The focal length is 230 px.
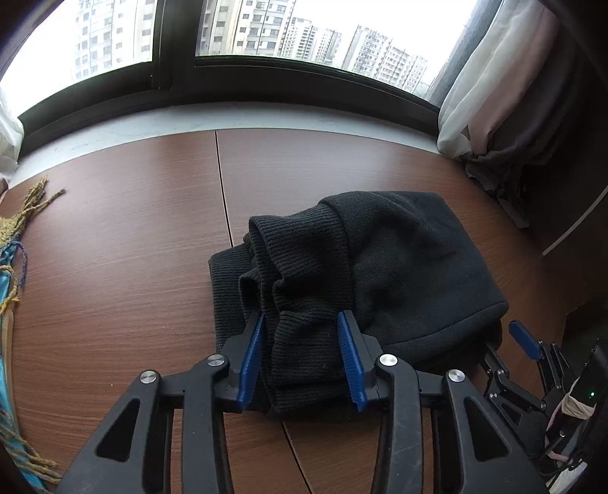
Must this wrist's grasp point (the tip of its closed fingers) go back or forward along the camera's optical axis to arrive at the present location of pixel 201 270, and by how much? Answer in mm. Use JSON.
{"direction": "forward", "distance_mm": 58}

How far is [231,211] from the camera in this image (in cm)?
23.1

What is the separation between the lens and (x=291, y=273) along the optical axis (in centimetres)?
11.0

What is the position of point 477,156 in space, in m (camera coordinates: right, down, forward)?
(0.503, -0.289, 0.475)

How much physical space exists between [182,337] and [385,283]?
5.94 inches

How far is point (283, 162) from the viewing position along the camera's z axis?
297 mm

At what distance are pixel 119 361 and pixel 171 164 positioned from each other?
0.764 ft

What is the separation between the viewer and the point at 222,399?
6.1 centimetres

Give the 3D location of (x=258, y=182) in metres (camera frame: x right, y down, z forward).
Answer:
(-0.051, -0.089, 0.263)

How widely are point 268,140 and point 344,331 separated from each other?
313mm

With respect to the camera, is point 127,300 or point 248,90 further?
point 248,90

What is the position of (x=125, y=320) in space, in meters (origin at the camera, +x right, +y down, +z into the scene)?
(-0.143, 0.051, 0.146)

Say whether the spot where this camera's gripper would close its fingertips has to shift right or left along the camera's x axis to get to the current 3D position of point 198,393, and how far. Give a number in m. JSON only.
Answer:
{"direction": "left", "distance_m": 0.031}

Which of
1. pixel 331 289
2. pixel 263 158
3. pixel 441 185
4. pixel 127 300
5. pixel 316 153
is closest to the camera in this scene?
pixel 331 289

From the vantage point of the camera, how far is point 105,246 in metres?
0.170

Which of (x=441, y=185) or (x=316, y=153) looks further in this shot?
(x=441, y=185)

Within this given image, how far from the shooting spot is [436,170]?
0.445 m

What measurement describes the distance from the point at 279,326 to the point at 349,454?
13.7 centimetres

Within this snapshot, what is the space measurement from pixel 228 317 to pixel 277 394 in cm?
5.3

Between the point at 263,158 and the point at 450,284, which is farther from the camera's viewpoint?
the point at 263,158

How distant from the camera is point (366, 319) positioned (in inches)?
4.86

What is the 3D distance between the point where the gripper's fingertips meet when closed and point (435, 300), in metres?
0.097

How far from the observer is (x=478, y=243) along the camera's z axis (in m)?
0.340

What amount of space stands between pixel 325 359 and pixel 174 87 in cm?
47.6

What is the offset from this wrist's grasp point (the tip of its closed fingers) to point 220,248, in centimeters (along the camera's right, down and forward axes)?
(-7.3, -4.3, 7.4)

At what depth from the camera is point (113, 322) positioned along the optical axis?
0.141m

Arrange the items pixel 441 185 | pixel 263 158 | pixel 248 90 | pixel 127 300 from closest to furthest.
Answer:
pixel 127 300 → pixel 263 158 → pixel 248 90 → pixel 441 185
